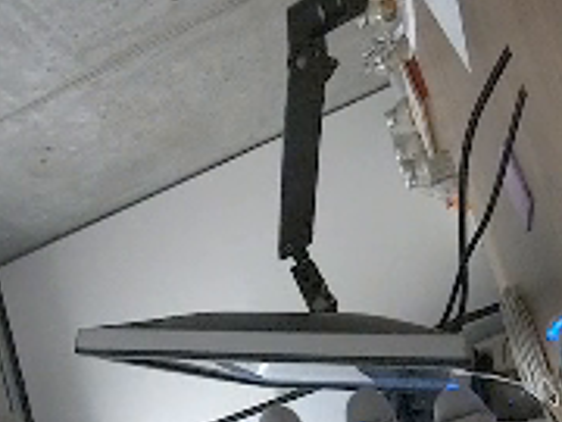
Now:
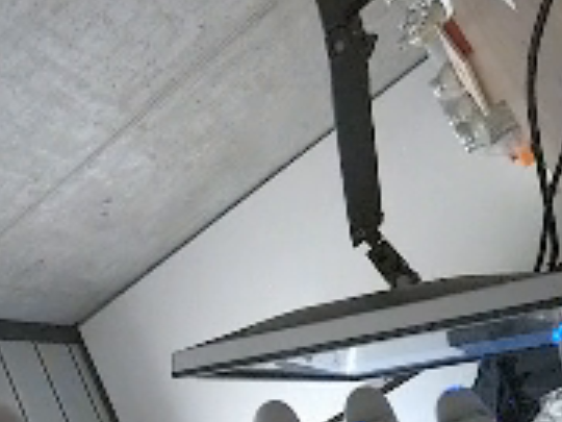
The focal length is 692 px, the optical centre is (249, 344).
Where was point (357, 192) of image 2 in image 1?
[292, 208]
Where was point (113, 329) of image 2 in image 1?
[32, 281]
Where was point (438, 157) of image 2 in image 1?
[379, 188]
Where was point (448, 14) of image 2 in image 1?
[411, 53]
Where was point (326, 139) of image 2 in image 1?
[276, 143]
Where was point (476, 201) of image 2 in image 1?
[403, 241]
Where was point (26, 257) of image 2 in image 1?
out of view
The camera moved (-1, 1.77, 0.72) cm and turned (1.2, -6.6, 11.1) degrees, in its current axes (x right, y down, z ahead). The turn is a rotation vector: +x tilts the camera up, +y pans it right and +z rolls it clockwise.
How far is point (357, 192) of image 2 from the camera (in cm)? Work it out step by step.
Same point in image 1: (292, 208)
Lens distortion: small, but non-square pixels can throw off triangulation
Estimated depth ≈ 88.5 cm
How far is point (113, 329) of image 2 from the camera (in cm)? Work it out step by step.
Same point in image 1: (32, 281)
Lens distortion: small, but non-square pixels can throw off triangulation
Estimated depth ≈ 262.0 cm
